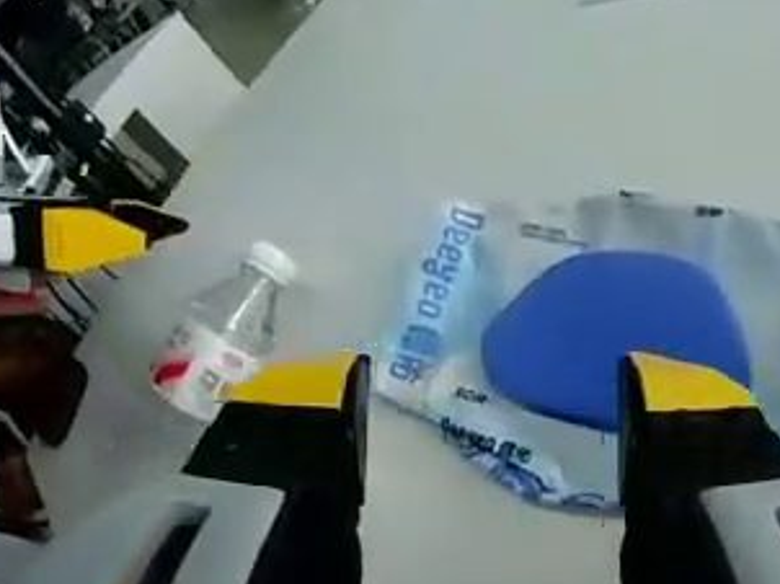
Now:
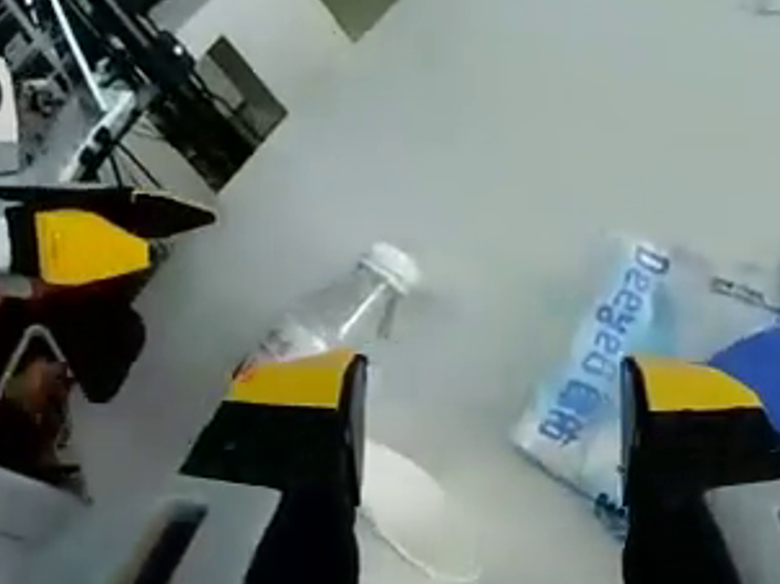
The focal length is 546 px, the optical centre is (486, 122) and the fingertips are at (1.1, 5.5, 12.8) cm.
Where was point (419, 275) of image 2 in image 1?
[295, 268]
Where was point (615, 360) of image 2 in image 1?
[446, 306]
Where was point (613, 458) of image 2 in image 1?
[452, 387]
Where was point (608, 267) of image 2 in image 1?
[433, 229]
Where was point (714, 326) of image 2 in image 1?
[524, 265]
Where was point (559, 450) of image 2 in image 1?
[407, 388]
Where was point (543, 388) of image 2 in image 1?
[388, 336]
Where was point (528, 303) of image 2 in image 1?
[379, 273]
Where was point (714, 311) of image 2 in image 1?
[523, 252]
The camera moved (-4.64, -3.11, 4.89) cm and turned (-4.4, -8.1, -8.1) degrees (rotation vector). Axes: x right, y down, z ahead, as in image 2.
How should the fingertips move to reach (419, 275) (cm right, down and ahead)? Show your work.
Match in image 1: (295, 268)
Lens distortion: large, but it has little effect on this depth
With the camera's turn undone = (295, 268) rotated by (4.4, 8.1, 8.1) degrees = (366, 198)
Shift in y = 198 - 275 = -77 px
Pixels from centre = 198 - 122 = 76 px
Depth = (focal length * move down - pixels from centre * move ahead) / shift = (546 * (-3.11) - 76 * 4.89) / (-77) = (-1698.06 - 371.64) / (-77) = -2069.7 / (-77) = 26.9 cm
Right of the camera: about -3.4 cm
Down from the camera: about 7.8 cm
From the fingertips = (right, down, depth) - fingertips = (-3.4, 7.8, 26.9) - (1.1, 5.5, 12.8) = (-4.5, 2.3, 14.1) cm
Would the fingertips close on that exact spot? no
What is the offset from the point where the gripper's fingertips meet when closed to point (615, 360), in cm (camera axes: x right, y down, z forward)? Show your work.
Match in image 1: (446, 306)
Lens distortion: too large to triangulate
Depth by eye: about 20.1 cm
Right of the camera: about 5.2 cm
Down from the camera: about 9.6 cm
From the fingertips = (right, down, depth) - fingertips = (5.2, 9.6, 20.1) - (1.1, 5.5, 12.8) = (4.1, 4.1, 7.3) cm
Would the fingertips close on that exact spot? no
